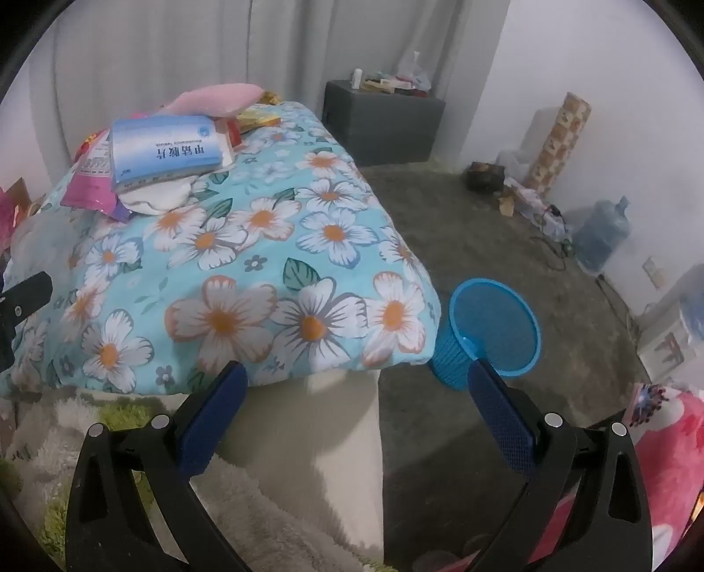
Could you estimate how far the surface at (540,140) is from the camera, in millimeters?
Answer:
Approximately 1275mm
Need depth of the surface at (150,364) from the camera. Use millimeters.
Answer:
Approximately 132mm
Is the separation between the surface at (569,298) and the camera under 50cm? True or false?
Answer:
False
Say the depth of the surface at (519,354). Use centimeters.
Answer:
Approximately 57.6cm
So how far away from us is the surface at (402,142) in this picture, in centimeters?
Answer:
Approximately 125.5cm
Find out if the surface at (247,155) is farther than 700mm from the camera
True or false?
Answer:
False
